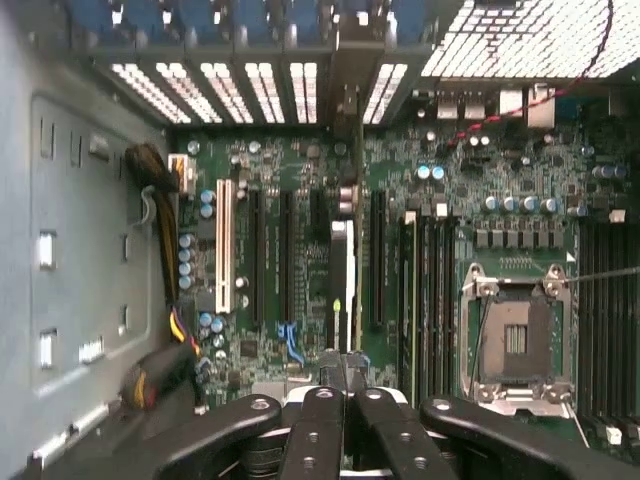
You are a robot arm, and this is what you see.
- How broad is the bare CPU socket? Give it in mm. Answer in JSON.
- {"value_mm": 78}
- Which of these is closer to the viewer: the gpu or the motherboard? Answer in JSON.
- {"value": "gpu"}
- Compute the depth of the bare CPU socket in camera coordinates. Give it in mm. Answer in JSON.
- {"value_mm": 268}
